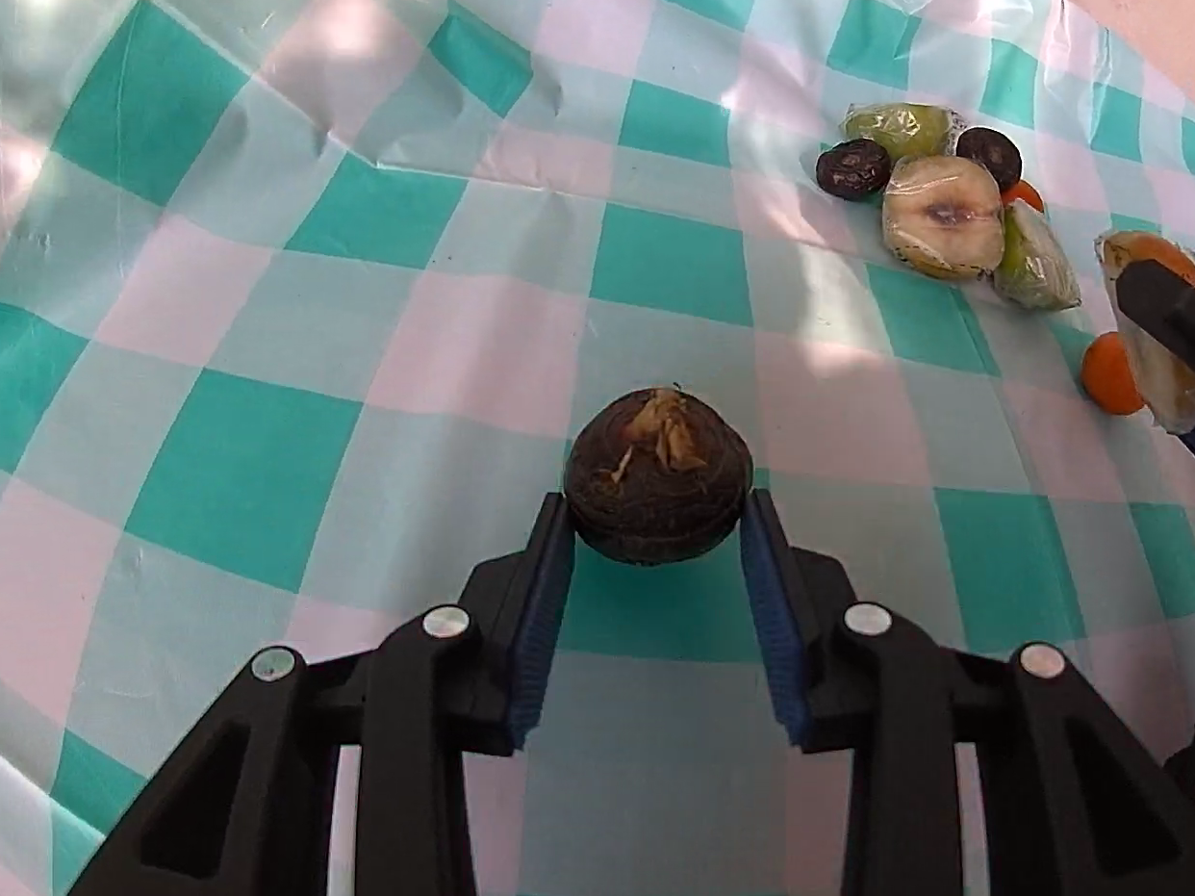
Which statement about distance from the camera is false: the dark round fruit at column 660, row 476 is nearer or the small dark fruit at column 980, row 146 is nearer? the small dark fruit is nearer
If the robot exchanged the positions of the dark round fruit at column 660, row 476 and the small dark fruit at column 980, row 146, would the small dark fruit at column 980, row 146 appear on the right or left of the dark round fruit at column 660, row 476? left
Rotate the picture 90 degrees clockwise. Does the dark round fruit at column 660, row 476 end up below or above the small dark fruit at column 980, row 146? above
